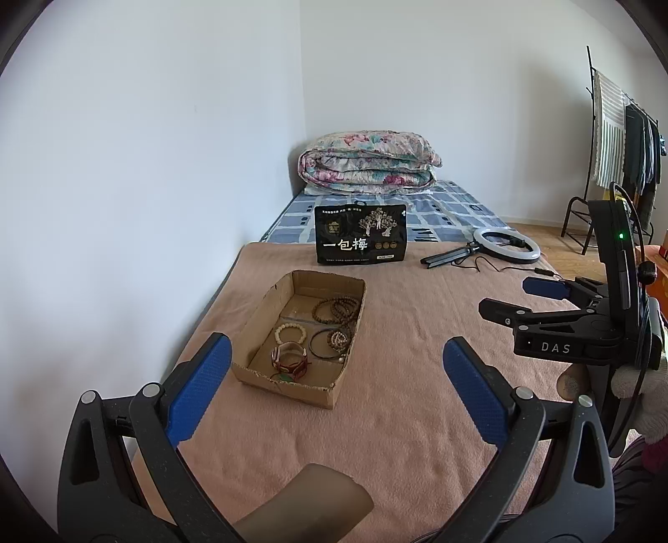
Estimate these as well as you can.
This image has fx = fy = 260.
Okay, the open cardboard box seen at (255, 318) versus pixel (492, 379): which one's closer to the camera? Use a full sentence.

Of the open cardboard box seen at (255, 318) and pixel (492, 379), the camera is closer to pixel (492, 379).

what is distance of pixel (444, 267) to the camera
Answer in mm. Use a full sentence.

From where the picture was taken, pixel (444, 267) is about 633 mm away.

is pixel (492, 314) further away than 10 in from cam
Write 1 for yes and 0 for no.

0

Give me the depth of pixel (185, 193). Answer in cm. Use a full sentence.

Along the camera's viewing axis, pixel (185, 193) is 45.1 cm out.

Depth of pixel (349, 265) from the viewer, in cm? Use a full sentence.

From the viewpoint of this photo, pixel (349, 265) is 66.0 cm away.

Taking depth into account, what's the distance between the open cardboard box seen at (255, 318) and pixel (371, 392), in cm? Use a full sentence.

Going straight from the open cardboard box seen at (255, 318) to pixel (371, 392) covers 22.7 cm.

